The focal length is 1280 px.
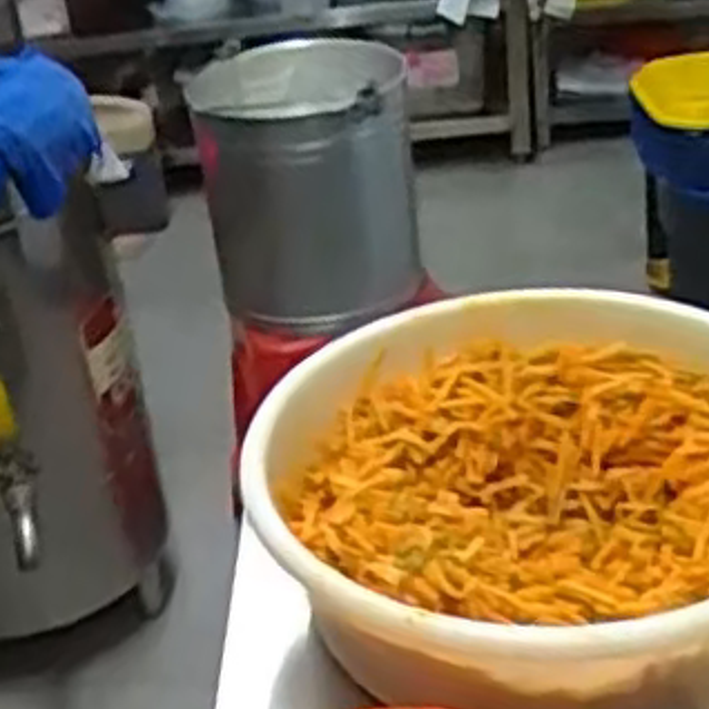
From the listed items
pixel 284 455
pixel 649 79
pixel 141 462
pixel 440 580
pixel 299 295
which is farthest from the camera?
pixel 649 79

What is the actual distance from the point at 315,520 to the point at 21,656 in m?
1.21

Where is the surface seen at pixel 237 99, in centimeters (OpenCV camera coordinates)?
(-16.1, -35.2, 176.5)

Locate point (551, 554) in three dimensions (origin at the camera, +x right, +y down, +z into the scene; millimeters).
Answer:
(127, 128, 823)

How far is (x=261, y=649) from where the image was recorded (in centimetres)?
87.2

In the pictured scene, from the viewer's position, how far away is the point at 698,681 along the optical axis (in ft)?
2.22

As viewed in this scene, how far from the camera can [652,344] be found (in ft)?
2.87

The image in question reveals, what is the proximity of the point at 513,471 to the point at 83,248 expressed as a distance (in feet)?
3.48

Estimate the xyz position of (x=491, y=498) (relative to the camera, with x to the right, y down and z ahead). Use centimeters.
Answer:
(9.0, 9.5, 84.5)

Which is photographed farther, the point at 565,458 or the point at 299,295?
the point at 299,295

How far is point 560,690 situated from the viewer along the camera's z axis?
64.3cm

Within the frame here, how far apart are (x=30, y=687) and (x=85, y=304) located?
560 mm

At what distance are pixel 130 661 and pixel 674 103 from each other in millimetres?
1597

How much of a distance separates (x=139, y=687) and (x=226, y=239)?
63.8 cm

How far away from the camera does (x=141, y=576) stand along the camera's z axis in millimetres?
1975

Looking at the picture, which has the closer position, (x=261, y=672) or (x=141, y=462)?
(x=261, y=672)

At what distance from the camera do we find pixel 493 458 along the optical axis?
837mm

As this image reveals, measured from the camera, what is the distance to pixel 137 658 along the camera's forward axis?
1814 millimetres

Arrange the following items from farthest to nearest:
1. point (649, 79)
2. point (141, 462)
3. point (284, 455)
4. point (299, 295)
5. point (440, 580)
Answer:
point (649, 79) → point (141, 462) → point (299, 295) → point (284, 455) → point (440, 580)

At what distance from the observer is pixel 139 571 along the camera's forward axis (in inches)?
77.49

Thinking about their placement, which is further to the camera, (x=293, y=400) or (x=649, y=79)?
(x=649, y=79)

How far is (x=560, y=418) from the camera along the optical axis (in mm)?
877

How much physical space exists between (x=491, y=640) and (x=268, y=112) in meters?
1.18
